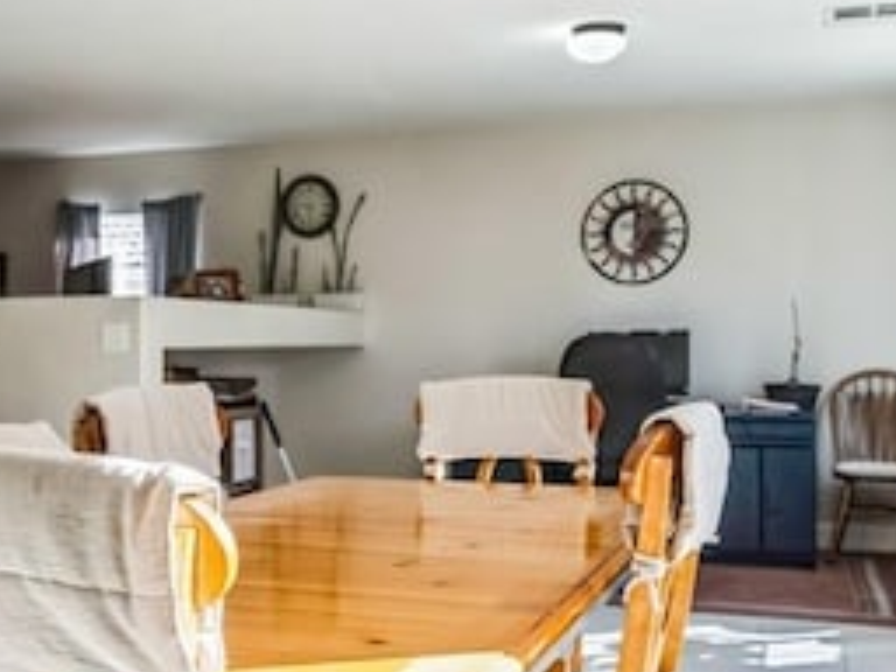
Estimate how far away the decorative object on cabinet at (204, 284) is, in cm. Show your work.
Edges: (177, 282), (243, 284)
Physical size ≈ 35.4 cm
Size in pixels = √((243 − 177)² + (284 − 282)²) = 66 px
Focal length ≈ 1220 px
Distance = focal length × physical size / size in pixels = 1220 × 35.4 / 66 = 654.4 cm
